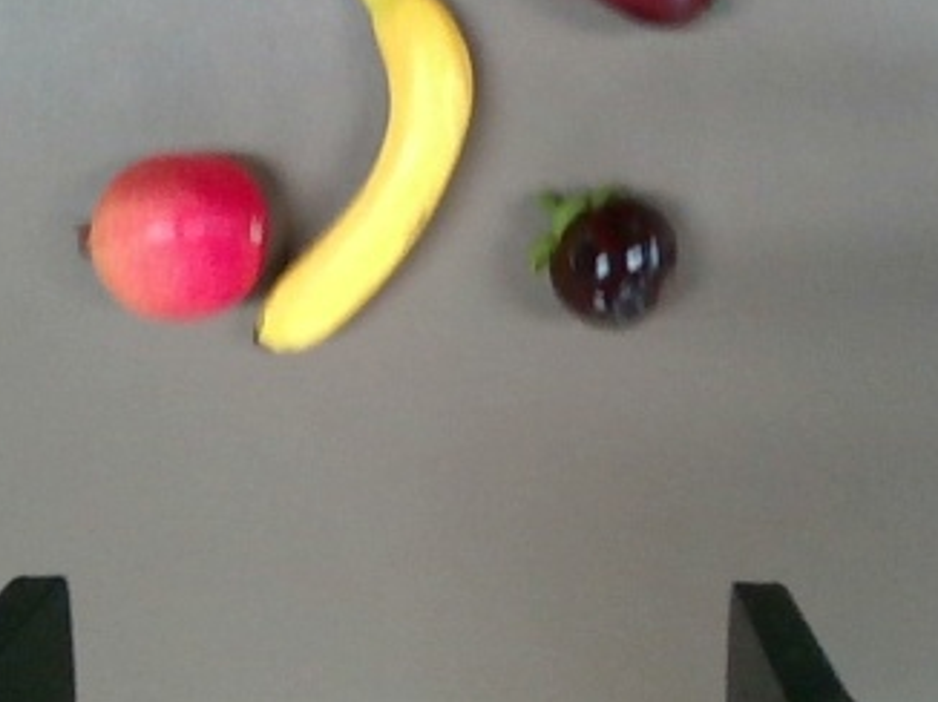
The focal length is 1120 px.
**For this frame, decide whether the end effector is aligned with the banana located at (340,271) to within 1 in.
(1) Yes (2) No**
(2) No

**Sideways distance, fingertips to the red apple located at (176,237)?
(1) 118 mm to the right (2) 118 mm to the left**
(2) 118 mm to the left

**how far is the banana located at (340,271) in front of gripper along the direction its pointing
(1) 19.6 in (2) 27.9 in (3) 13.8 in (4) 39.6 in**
(3) 13.8 in

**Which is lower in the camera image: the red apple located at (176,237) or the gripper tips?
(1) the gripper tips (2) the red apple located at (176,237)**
(1) the gripper tips

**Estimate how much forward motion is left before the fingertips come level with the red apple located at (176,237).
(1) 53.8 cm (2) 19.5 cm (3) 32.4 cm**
(3) 32.4 cm

